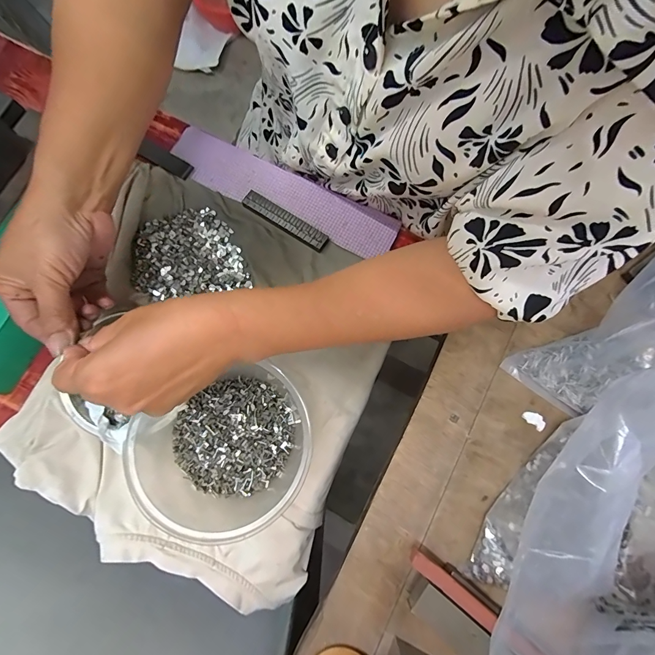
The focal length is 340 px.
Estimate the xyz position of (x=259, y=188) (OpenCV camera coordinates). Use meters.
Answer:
(-0.075, -0.153, 0.381)

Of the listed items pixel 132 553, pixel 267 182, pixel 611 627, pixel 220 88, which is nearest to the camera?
pixel 611 627

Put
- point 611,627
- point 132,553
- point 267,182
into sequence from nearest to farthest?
point 611,627, point 132,553, point 267,182

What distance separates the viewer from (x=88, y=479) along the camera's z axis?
1.088 feet

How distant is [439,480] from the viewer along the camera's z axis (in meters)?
0.303

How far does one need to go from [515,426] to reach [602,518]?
5.10 inches

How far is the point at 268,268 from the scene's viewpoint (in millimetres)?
361

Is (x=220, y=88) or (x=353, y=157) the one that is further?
(x=220, y=88)

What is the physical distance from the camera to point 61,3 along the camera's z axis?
0.821ft

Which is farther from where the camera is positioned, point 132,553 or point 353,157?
point 132,553

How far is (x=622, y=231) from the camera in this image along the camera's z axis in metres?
0.171

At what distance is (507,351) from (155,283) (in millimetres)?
350

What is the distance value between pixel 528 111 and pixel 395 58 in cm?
8.0

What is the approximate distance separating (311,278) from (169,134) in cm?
24.4

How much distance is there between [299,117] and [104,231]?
7.18 inches

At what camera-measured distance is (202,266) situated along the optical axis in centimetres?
35.3

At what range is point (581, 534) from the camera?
0.189 metres

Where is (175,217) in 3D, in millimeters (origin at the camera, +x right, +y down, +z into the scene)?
(-161, -117, 365)

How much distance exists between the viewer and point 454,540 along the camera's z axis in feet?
0.964

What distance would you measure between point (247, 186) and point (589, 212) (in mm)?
320

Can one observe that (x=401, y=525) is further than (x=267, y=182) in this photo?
No

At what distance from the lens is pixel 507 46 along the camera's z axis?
160mm

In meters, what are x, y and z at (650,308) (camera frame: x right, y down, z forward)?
(0.298, -0.017, 0.318)
